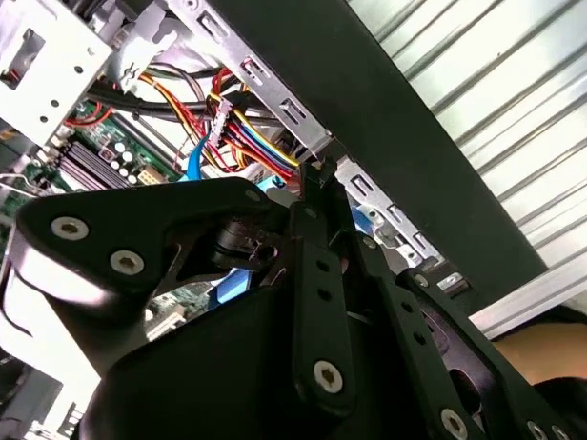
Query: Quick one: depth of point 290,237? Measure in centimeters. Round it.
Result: Depth: 11 cm.
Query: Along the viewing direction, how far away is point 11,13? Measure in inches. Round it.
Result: About 6 in.
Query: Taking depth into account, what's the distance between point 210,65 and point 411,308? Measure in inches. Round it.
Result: That's roughly 11 in.
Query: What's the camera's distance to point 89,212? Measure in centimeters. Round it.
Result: The camera is 8 cm from point 89,212.
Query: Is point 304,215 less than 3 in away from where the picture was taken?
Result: Nope
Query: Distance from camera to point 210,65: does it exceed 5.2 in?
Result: Yep
